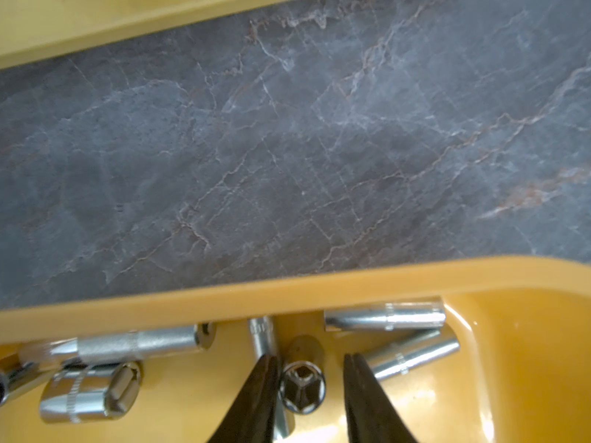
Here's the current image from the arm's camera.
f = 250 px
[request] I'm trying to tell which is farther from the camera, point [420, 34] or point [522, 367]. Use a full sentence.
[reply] Of the two, point [420, 34] and point [522, 367], the farther is point [420, 34].
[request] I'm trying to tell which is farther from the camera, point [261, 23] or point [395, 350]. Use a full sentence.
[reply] Of the two, point [261, 23] and point [395, 350], the farther is point [261, 23].
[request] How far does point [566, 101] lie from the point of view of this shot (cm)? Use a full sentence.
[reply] The camera sees point [566, 101] at a depth of 10.8cm.
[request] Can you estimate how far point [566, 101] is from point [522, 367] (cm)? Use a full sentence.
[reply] Between point [522, 367] and point [566, 101], the distance is 11.3cm.
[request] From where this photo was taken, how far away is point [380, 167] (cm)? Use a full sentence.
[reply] The depth at point [380, 167] is 11.3cm.
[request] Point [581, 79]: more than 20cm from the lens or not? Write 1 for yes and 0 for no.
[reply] 0
